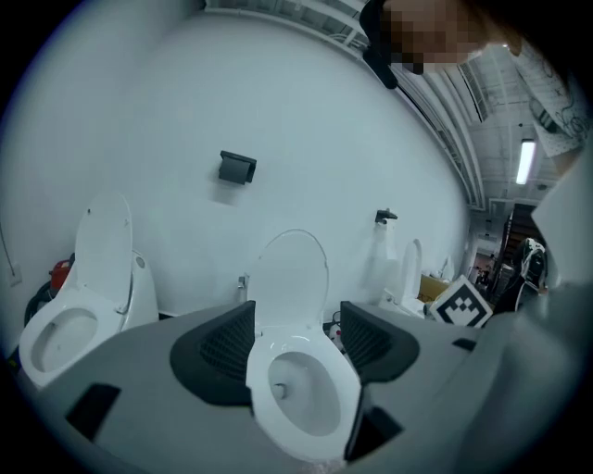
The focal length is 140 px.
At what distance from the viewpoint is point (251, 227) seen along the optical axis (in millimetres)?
741

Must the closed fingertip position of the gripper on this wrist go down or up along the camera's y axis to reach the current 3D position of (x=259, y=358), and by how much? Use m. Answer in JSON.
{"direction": "down", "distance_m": 0.341}

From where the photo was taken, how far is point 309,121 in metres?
0.730

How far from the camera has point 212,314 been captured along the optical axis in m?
0.064

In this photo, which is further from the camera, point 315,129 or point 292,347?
point 315,129

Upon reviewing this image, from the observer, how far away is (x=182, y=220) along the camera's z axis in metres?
0.609

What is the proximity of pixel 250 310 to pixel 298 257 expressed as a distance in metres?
0.481

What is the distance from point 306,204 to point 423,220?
156.4 centimetres

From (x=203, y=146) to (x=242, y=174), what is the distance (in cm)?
29.7

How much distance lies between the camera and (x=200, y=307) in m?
0.708

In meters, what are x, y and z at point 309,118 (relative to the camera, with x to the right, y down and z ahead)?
(0.080, -0.738, 0.726)

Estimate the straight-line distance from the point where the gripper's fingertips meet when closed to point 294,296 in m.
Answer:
0.481

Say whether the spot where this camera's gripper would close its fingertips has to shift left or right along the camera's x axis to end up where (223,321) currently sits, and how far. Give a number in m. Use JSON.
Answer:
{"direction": "left", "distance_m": 0.044}

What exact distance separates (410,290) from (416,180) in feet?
3.729

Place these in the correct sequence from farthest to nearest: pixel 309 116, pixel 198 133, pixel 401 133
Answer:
pixel 401 133 → pixel 309 116 → pixel 198 133

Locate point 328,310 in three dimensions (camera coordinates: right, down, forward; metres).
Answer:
(0.250, 0.594, 1.026)

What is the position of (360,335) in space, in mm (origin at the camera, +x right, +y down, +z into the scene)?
(36, 57, 66)

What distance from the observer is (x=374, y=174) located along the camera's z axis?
96.3 cm

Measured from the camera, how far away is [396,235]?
45.98 inches

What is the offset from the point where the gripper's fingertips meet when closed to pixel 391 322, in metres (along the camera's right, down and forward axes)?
(0.038, -0.011, -0.055)

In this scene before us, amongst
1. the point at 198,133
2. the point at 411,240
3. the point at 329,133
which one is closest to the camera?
the point at 198,133

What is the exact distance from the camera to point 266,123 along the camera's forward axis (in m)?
0.655

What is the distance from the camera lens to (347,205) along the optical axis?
0.920 metres

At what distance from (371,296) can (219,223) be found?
4.528 ft

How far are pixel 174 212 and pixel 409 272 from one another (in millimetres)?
1564

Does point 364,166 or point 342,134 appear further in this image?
point 364,166
